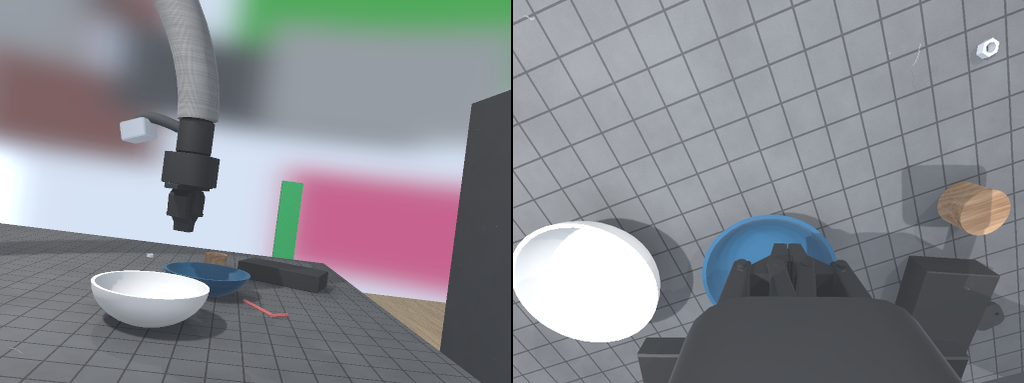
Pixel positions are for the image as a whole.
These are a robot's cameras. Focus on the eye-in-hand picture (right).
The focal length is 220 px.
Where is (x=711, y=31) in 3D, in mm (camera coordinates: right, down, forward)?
(-37, -105, 146)

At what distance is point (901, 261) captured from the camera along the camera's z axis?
199mm

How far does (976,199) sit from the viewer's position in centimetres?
15.9

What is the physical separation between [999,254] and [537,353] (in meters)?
0.449

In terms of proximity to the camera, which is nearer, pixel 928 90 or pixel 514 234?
pixel 928 90

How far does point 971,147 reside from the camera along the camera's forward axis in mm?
171

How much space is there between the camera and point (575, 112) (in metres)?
0.159

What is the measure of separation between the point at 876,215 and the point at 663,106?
18.6cm

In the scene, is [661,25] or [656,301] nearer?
[661,25]

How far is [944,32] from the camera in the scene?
0.149 meters

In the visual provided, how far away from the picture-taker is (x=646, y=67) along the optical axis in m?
0.152

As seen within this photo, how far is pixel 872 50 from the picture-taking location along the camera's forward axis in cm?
15.1

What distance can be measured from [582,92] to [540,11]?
5.0 centimetres

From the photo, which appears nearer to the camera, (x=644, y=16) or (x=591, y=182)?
(x=644, y=16)

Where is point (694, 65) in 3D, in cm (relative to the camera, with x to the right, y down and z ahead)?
(-5.0, -8.6, 15.2)

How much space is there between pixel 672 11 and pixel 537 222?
0.637ft

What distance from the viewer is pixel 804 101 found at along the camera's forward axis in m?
0.159
